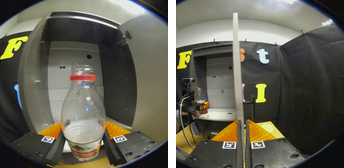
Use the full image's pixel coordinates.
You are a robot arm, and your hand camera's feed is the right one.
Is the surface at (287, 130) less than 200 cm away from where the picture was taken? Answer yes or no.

Yes

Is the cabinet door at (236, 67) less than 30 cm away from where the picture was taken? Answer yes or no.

Yes

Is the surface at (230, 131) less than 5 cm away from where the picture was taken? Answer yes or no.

No

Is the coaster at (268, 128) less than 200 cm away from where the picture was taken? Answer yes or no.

Yes

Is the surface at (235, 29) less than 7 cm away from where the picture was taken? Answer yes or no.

No

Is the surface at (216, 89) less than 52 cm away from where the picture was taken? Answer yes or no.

No

